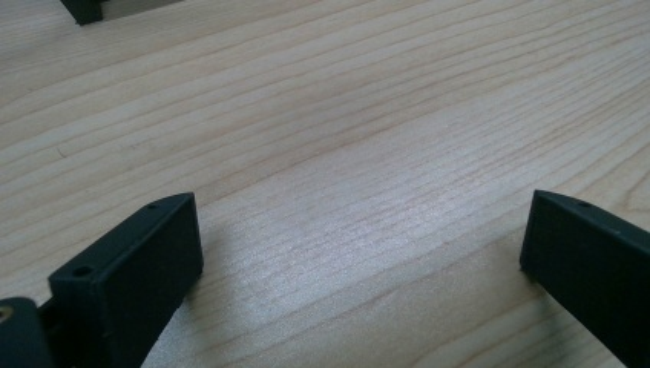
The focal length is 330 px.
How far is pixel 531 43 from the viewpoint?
13.5cm

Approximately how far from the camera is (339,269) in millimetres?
95

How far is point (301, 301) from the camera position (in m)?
0.091

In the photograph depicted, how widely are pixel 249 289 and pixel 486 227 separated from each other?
0.237ft

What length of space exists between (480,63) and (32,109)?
170 millimetres

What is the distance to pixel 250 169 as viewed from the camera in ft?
0.358

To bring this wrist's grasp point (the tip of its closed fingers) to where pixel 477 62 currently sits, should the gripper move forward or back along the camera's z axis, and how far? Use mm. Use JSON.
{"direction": "forward", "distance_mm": 18}

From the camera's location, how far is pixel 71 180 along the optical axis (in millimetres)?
108

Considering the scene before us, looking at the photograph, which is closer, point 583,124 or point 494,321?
point 494,321

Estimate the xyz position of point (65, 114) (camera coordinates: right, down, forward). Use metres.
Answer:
(-0.094, -0.025, 0.120)

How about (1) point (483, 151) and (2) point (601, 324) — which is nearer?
(2) point (601, 324)

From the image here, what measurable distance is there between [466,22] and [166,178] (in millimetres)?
135

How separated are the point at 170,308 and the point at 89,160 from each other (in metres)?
0.071

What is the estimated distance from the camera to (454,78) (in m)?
0.126

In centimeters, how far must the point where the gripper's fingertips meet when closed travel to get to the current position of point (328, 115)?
3.3

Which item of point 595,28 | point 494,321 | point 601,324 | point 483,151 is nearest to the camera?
point 601,324

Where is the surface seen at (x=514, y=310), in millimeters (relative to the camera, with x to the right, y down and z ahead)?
(52, 35, 89)

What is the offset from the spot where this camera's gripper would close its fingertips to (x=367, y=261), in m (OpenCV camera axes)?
(0.002, 0.016, -0.017)

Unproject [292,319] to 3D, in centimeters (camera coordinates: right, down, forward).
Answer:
(-0.8, 3.7, 8.9)

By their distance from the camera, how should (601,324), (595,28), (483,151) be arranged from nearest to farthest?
(601,324)
(483,151)
(595,28)

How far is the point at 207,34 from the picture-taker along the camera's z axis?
0.452 ft

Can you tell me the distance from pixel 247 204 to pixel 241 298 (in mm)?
28

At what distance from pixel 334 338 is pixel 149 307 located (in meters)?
0.046

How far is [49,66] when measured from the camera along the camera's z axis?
5.13 inches

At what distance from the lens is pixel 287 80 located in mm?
126

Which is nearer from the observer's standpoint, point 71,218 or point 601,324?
point 601,324

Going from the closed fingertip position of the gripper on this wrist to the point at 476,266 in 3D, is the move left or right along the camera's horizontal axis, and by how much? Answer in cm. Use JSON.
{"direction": "right", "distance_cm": 3.3}
